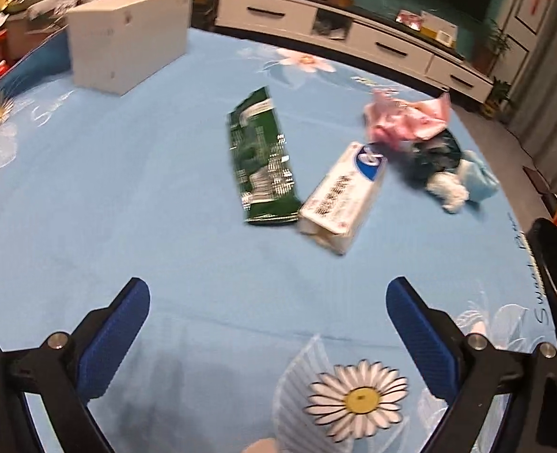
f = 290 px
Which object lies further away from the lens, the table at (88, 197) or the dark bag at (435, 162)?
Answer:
dark bag
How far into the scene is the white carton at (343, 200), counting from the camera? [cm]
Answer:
24.2
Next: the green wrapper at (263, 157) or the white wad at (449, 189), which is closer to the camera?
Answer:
green wrapper
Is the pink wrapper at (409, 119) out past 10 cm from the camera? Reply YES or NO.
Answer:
YES.
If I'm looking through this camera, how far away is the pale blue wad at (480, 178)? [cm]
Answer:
29.0
